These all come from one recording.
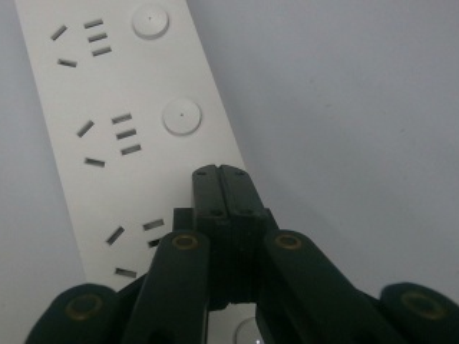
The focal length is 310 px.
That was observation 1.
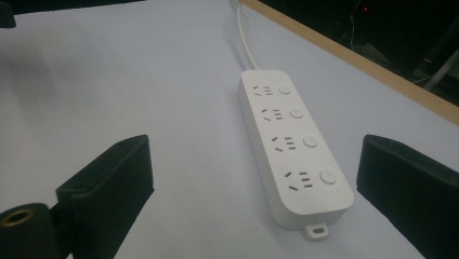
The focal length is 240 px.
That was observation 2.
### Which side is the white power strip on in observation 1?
Left

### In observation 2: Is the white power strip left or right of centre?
Right

